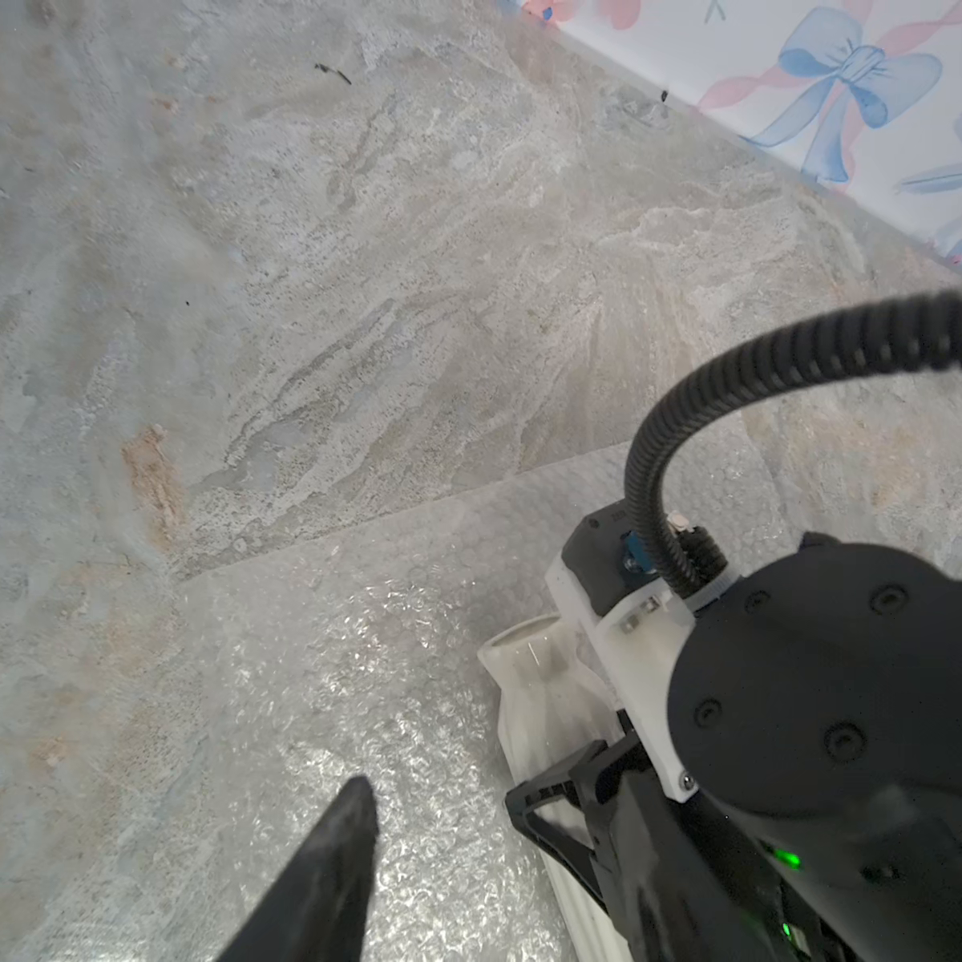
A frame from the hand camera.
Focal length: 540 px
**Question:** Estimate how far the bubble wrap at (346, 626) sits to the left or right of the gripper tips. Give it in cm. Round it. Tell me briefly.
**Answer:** Looks like 8 centimeters to the left.

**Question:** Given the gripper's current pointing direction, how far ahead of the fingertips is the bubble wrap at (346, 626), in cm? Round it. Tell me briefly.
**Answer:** 15 centimeters more.

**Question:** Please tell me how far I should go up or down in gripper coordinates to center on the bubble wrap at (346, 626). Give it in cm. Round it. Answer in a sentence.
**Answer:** Go 10 centimeters down.

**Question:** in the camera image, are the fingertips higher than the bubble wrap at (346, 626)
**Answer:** No.

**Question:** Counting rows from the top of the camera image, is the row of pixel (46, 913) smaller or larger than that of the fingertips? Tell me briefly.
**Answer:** The row number is larger for pixel (46, 913).

